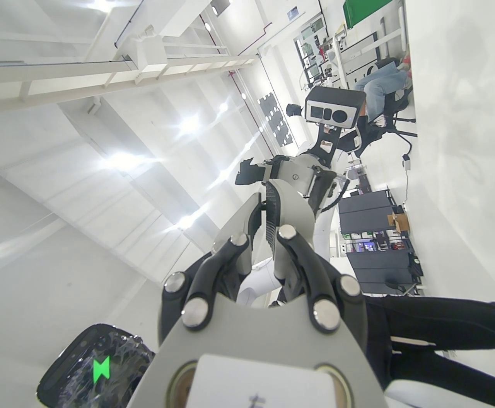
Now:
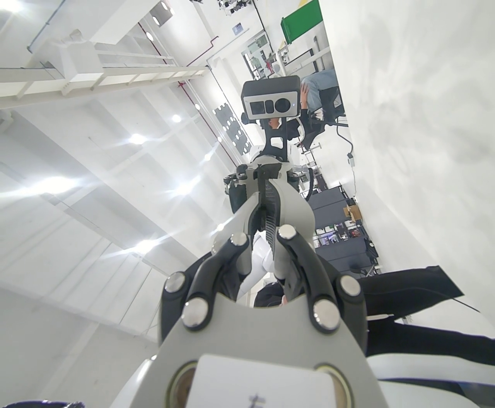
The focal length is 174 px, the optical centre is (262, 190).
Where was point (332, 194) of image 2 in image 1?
[376, 198]
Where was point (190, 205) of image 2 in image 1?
[226, 190]
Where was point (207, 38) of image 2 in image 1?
[261, 25]
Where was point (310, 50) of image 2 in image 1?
[373, 34]
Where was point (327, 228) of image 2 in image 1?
[364, 234]
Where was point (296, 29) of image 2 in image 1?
[361, 11]
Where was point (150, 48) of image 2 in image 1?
[207, 38]
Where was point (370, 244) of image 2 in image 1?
[415, 260]
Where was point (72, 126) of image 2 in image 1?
[140, 112]
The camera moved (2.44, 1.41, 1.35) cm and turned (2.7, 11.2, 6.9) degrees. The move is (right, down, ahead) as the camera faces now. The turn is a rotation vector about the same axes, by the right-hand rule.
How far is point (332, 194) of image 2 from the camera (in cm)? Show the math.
Match in image 1: (376, 198)
Lens distortion: small
With the camera's turn undone = (376, 198) rotated by (-2.7, -11.2, -6.9) degrees = (333, 195)
Shift in x = 333 − 332 = 1 px, too small to triangulate
Estimated depth ≈ 456.2 cm
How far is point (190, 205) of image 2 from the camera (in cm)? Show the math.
Match in image 1: (226, 190)
Lens distortion: small
With the camera's turn undone = (226, 190) rotated by (-2.7, -11.2, -6.9) degrees = (189, 205)
Shift in x = 189 − 190 = -1 px, too small to triangulate
Estimated depth ≈ 585.5 cm
